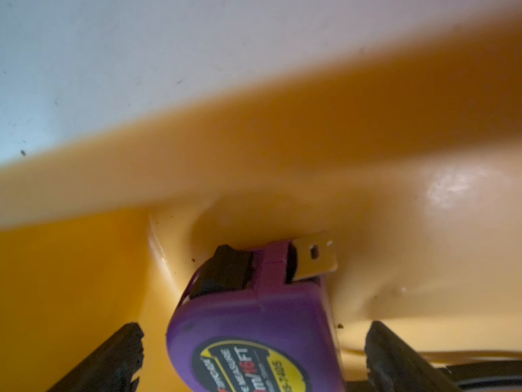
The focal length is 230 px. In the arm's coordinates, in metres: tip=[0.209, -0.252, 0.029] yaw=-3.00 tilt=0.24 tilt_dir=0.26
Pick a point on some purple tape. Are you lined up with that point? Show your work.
Purple tape: at (250, 370)
Spot straight below the gripper: (254, 332)
Offset right in the image ≈ 0.001 m
Offset up in the image ≈ 0.002 m
Image right, in the arm's axes = (cos(yaw), sin(yaw)) = (cos(-3.00), sin(-3.00)) = (-0.990, -0.141)
Image up, in the arm's axes = (-sin(yaw), cos(yaw)) = (0.141, -0.990)
Move = offset right × image right + offset up × image up = 0.001 × (-0.990, -0.141) + 0.002 × (0.141, -0.990) = (-0.001, -0.002) m
Target = tip + move = (0.209, -0.252) + (-0.001, -0.002) = (0.208, -0.254) m
Length of the move = √((-0.001)² + (-0.002)²) = 0.002 m
Lined up (within 0.02 m)? 0.002 < 0.02, so yes
